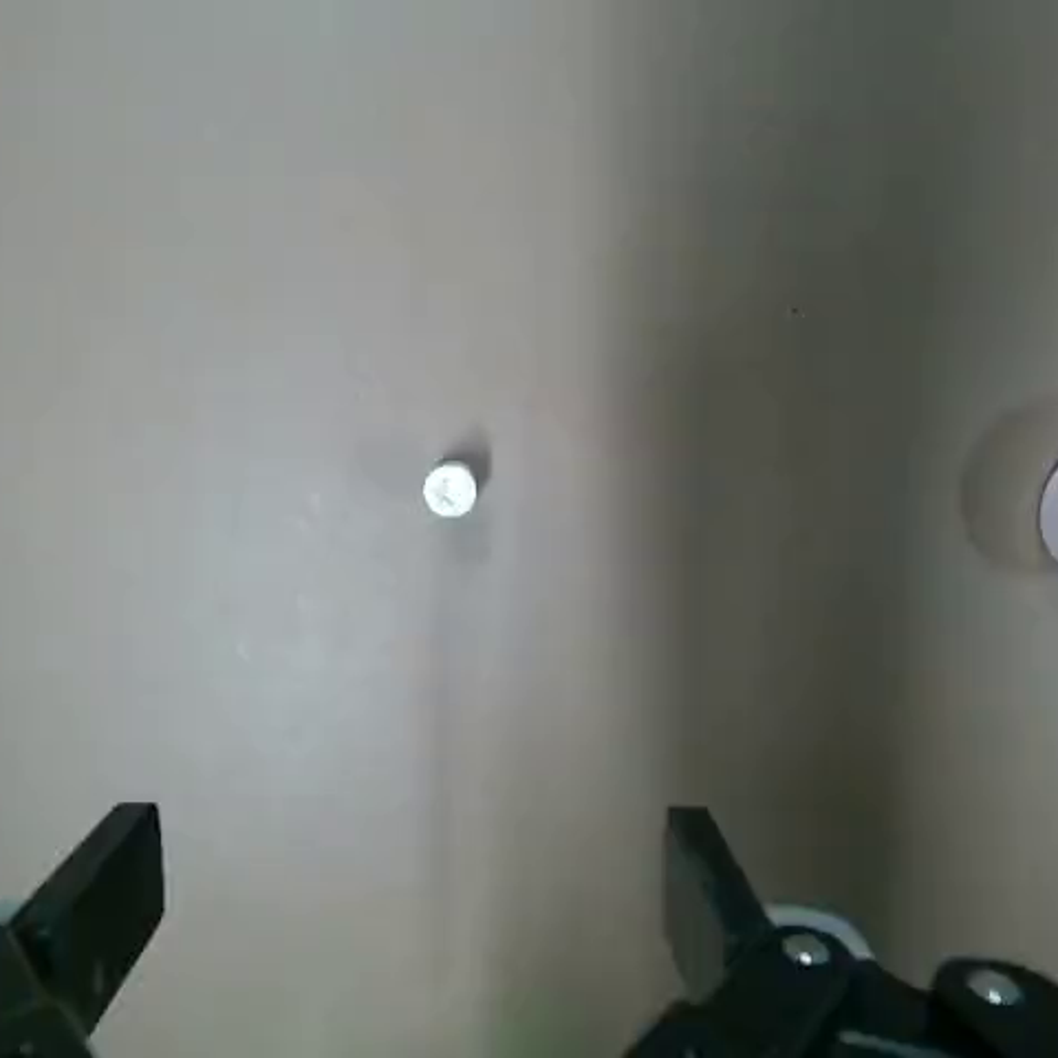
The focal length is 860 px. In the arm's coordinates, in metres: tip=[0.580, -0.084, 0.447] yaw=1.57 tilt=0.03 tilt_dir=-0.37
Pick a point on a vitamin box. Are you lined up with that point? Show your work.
Vitamin box: at (450, 488)
Going straight down, the gripper lands at: (470, 513)
Gap right in the image ≈ -0.012 m
Gap up in the image ≈ 0.023 m
Image right, in the arm's axes = (cos(yaw), sin(yaw)) = (cos(1.57), sin(1.57)) = (0.001, 1.000)
Image up, in the arm's axes = (-sin(yaw), cos(yaw)) = (-1.000, 0.001)
Move = gap right × image right + gap up × image up = -0.012 × (0.001, 1.000) + 0.023 × (-1.000, 0.001) = (-0.023, -0.012) m
Target = tip + move = (0.580, -0.084) + (-0.023, -0.012) = (0.557, -0.096) m
Distance to move = √((-0.023)² + (-0.012)²) = 0.026 m
Lined up (within 0.02 m)? 0.026 ≥ 0.02, so no
